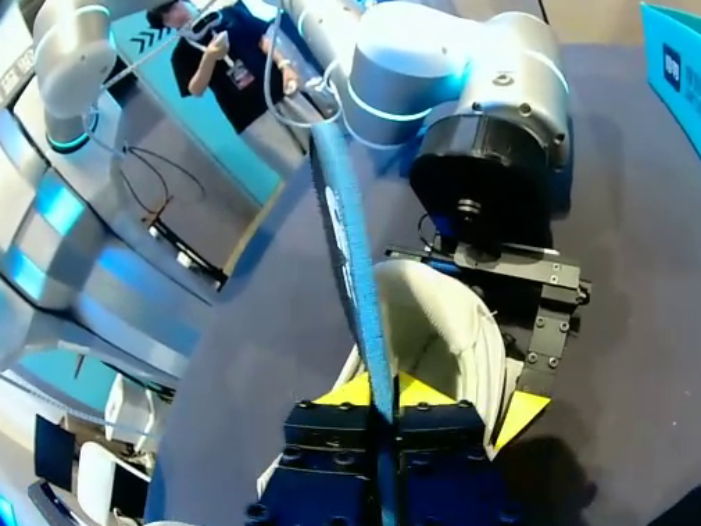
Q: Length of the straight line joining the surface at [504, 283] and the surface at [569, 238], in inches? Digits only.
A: 4.0
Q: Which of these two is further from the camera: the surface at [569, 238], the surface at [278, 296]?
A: surface at [278, 296]
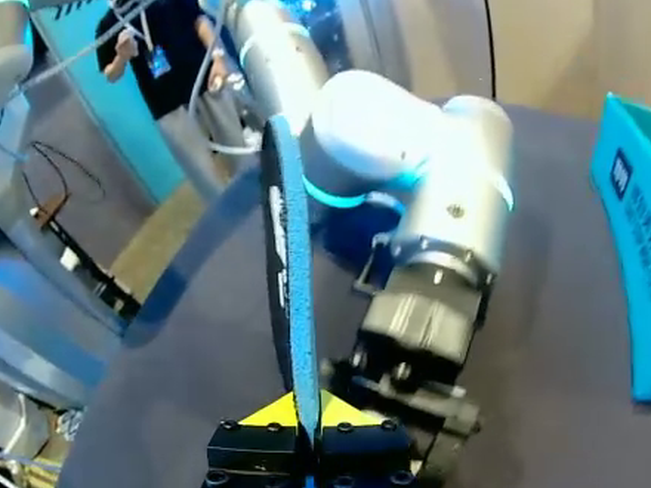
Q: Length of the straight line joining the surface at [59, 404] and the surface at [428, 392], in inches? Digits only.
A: 34.7
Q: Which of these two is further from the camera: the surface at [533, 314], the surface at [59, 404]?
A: surface at [59, 404]
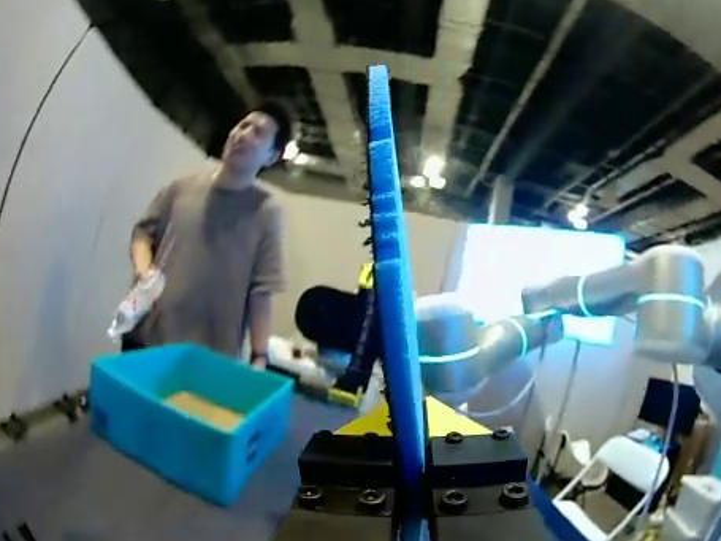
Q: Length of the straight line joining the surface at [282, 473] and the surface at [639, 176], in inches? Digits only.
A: 230.3
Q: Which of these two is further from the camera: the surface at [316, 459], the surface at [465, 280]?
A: surface at [465, 280]
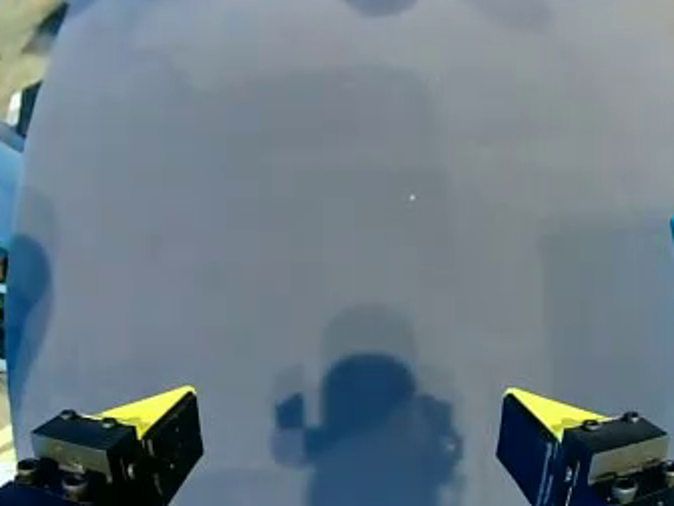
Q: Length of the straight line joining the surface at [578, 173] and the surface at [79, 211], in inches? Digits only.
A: 17.7
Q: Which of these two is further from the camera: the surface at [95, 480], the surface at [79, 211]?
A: surface at [79, 211]
